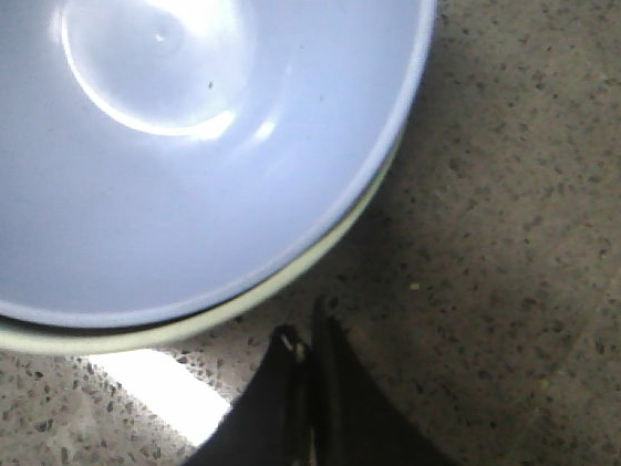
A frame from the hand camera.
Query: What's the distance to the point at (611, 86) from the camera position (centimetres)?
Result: About 16.5 cm
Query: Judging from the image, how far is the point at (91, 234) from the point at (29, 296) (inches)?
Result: About 0.9 in
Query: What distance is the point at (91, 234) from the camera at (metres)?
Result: About 0.123 m
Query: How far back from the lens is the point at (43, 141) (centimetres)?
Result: About 13.7 cm
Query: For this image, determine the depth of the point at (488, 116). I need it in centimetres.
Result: About 16.3 cm
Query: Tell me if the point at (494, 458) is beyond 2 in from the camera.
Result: Yes
